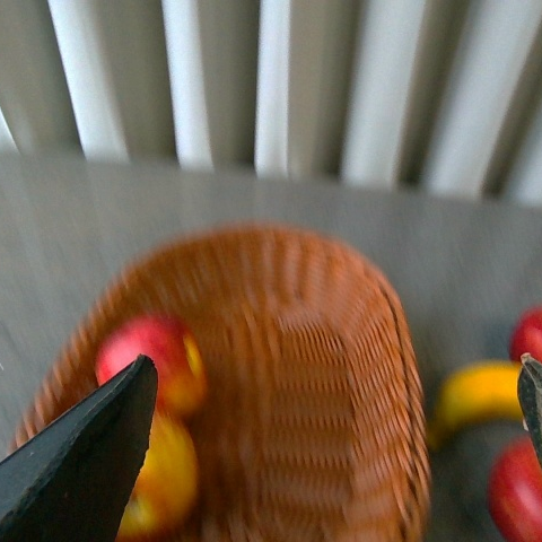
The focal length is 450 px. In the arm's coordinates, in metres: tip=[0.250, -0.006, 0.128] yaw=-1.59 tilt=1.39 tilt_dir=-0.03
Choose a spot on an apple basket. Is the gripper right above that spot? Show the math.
Apple basket: at (308, 429)
Where the gripper would land: below the image
Offset right in the image ≈ 0.025 m
Offset up in the image ≈ 0.097 m
Image right, in the arm's axes = (cos(yaw), sin(yaw)) = (cos(-1.59), sin(-1.59)) = (-0.019, -1.000)
Image up, in the arm's axes = (-sin(yaw), cos(yaw)) = (1.000, -0.019)
Move = offset right * image right + offset up * image up = 0.025 * (-0.019, -1.000) + 0.097 * (1.000, -0.019) = (0.097, -0.027) m
Goal = tip + move = (0.250, -0.006) + (0.097, -0.027) = (0.347, -0.033) m
Length of the move = sqrt(0.097^2 + (-0.027)^2) = 0.101 m
Lined up (within 0.02 m)? 0.101 >= 0.02, so no
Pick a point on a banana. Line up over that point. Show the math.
Banana: at (479, 394)
Where the gripper would land: below the image
Offset right in the image ≈ 0.142 m
Offset up in the image ≈ 0.121 m
Image right, in the arm's axes = (cos(yaw), sin(yaw)) = (cos(-1.59), sin(-1.59)) = (-0.019, -1.000)
Image up, in the arm's axes = (-sin(yaw), cos(yaw)) = (1.000, -0.019)
Move = offset right * image right + offset up * image up = 0.142 * (-0.019, -1.000) + 0.121 * (1.000, -0.019) = (0.118, -0.144) m
Goal = tip + move = (0.250, -0.006) + (0.118, -0.144) = (0.368, -0.150) m
Length of the move = sqrt(0.118^2 + (-0.144)^2) = 0.186 m
Lined up already (within 0.02 m)? 0.186 >= 0.02, so no
